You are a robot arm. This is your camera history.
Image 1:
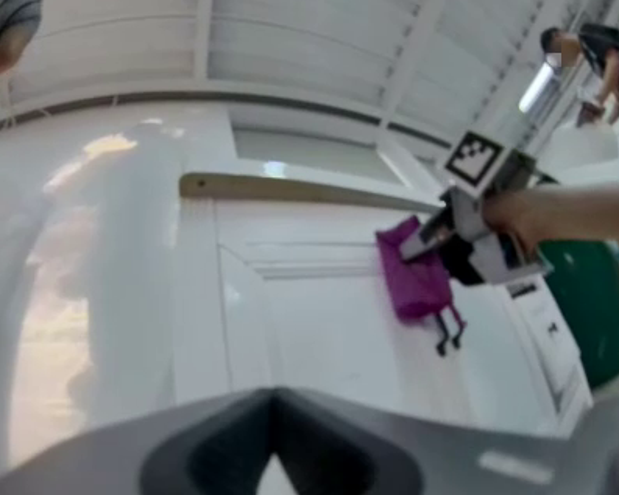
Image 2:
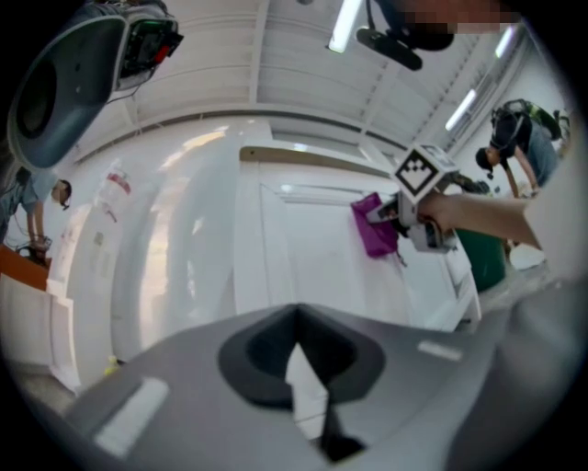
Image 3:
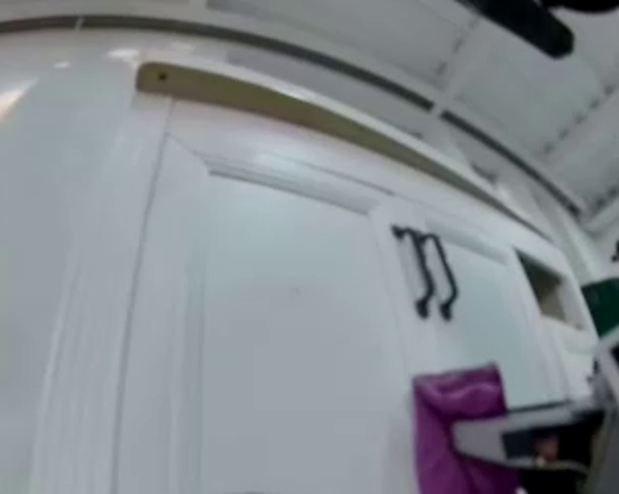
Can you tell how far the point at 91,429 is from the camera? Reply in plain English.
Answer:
Roughly 12.5 cm.
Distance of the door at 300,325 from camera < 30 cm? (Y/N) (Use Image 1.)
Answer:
Y
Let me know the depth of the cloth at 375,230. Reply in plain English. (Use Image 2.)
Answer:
The camera is 28.0 cm from the cloth at 375,230.
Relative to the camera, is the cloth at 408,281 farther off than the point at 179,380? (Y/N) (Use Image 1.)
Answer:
Y
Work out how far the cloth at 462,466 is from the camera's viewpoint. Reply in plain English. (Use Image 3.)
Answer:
Close to 18.3 cm.
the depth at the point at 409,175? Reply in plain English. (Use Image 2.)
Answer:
The point at 409,175 sits about 15.6 cm away.
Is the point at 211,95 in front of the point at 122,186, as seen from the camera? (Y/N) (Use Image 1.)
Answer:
N
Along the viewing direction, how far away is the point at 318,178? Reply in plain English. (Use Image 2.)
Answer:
That's 35.5 cm.
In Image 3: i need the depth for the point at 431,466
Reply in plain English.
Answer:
Approximately 19.1 cm.
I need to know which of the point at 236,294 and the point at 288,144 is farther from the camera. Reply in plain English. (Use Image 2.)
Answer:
It would be the point at 288,144.
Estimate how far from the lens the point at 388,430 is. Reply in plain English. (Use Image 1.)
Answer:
Somewhere near 6.4 cm.
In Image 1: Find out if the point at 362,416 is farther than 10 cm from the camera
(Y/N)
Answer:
N
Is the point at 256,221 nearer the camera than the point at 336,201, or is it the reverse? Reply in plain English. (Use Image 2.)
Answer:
The point at 256,221, it seems.
